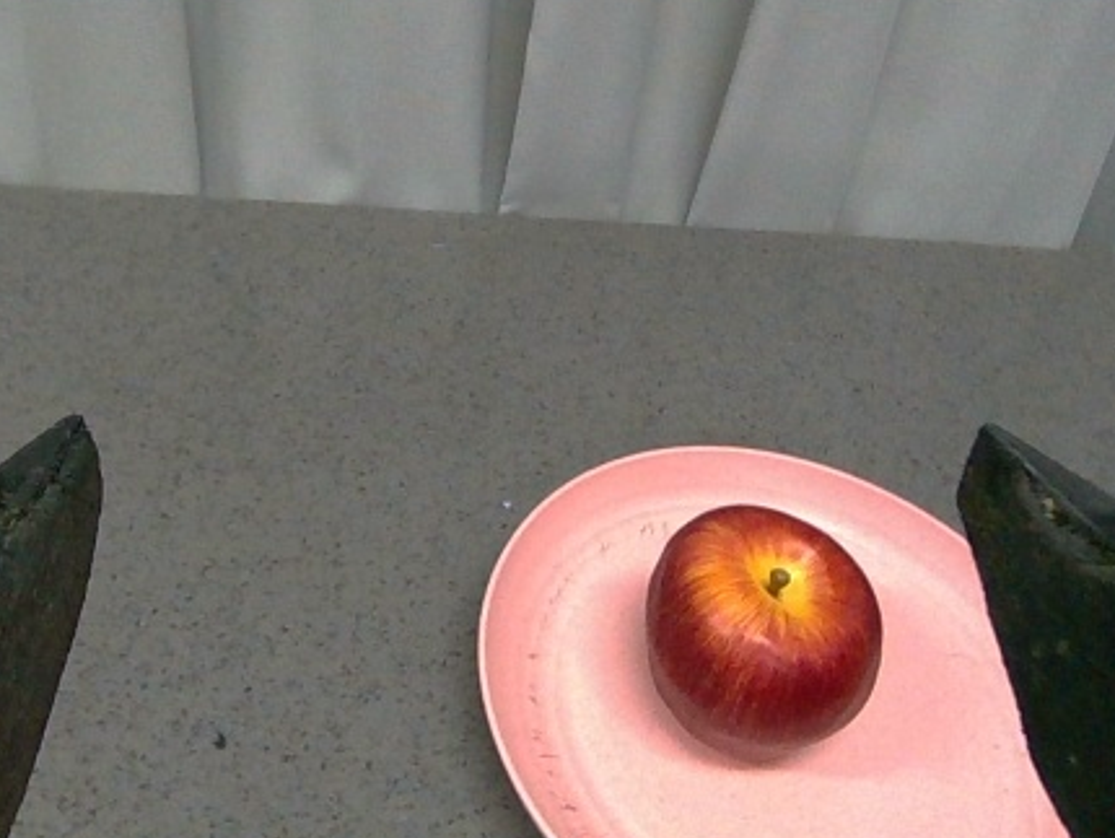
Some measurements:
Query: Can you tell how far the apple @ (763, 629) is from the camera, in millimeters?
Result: about 337 millimeters
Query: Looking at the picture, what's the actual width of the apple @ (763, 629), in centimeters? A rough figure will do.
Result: about 8 centimeters
